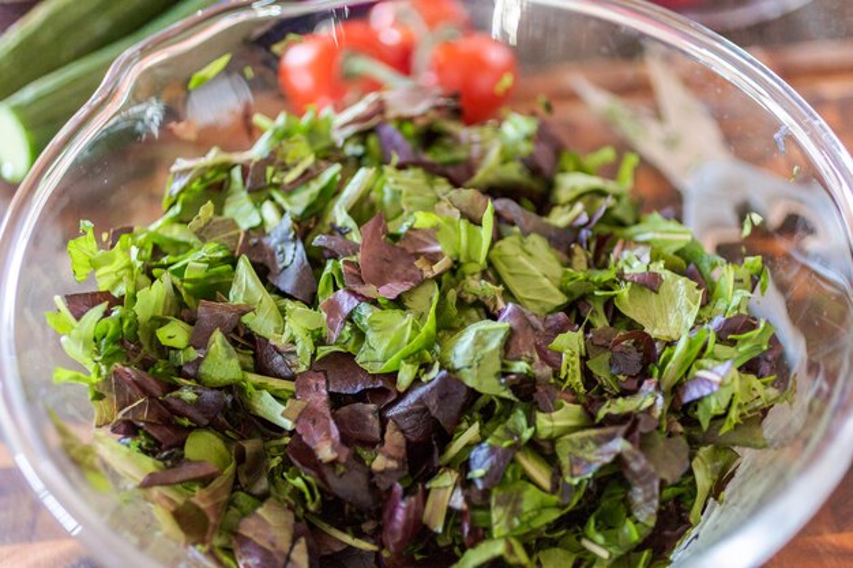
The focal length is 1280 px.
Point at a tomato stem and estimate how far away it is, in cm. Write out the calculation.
Position in the image: (372, 71)
Edge pixels: (344, 61), (412, 82)
Apparent span = √((412 - 344)² + (82 - 61)²) = 71 px
Real span ≈ 3.0 cm
Distance from the camera = focal length · real span / apparent span = 1280 · 3.0 / 71 = 54.1 cm
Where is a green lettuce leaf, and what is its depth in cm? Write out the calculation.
Position in the image: (662, 307)
Edge pixels: (616, 307), (699, 305)
Apparent span = √((699 - 616)² + (307 - 305)²) = 83 px
Real span ≈ 2.7 cm
Distance from the camera = focal length · real span / apparent span = 1280 · 2.7 / 83 = 41.6 cm
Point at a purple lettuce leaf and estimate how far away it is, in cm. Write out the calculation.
Position in the image: (318, 418)
Edge pixels: (304, 372), (331, 461)
Apparent span = √((331 - 304)² + (461 - 372)²) = 93 px
Real span ≈ 2.8 cm
Distance from the camera = focal length · real span / apparent span = 1280 · 2.8 / 93 = 38.5 cm
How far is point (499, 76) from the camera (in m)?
0.537
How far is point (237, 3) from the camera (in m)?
0.481
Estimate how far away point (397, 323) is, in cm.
39.8
